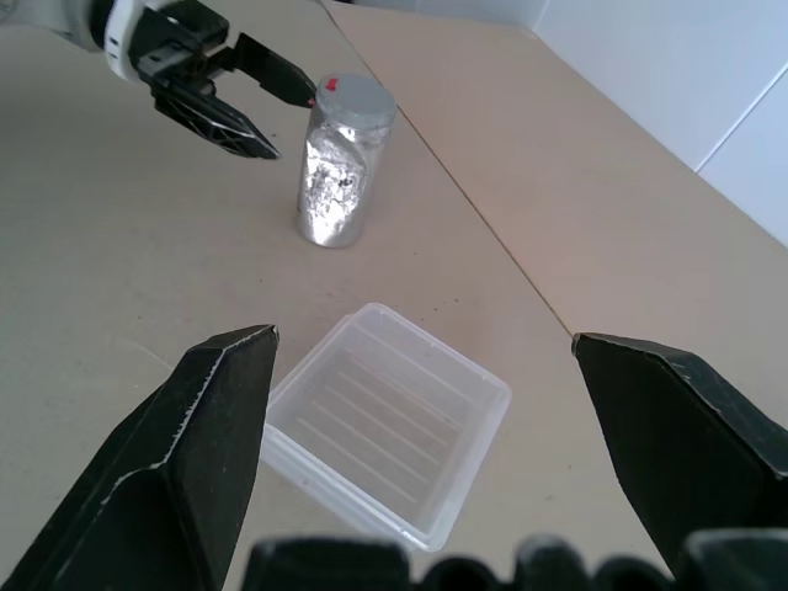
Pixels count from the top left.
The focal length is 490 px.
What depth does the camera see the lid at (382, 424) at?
About 10.8 inches from the camera.
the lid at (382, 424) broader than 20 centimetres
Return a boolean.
false
